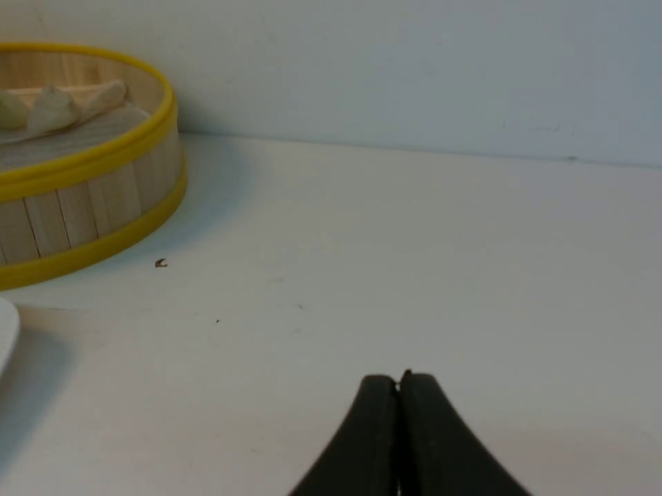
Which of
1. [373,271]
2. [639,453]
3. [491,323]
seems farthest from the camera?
[373,271]

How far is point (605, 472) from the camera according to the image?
0.267 metres

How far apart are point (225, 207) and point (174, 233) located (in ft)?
0.153

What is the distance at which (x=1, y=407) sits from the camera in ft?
0.990

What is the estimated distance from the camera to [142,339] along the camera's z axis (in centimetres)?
34.1

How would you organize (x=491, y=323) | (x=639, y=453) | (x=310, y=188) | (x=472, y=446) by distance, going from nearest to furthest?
1. (x=472, y=446)
2. (x=639, y=453)
3. (x=491, y=323)
4. (x=310, y=188)

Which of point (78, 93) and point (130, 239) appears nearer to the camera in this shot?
point (130, 239)

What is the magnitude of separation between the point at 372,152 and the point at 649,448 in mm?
334

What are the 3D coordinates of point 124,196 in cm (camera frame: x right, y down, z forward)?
(-12.7, -3.2, 39.9)

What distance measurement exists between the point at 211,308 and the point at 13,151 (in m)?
0.205

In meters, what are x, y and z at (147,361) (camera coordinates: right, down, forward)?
(-0.093, 0.058, 0.327)

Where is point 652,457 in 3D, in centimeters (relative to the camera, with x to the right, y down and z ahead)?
(14.5, 9.5, 27.4)

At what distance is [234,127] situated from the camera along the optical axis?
1.861 feet

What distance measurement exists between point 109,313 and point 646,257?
0.339m

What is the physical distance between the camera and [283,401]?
0.304 meters

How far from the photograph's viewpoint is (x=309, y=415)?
29.6 centimetres

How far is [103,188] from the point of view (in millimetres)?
384

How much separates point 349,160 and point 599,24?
220mm

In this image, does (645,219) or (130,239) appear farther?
(645,219)

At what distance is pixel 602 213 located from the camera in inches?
17.99

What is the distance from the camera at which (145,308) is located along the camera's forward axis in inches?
14.27

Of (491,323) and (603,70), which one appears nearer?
(491,323)

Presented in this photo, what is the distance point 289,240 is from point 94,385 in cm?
15.7
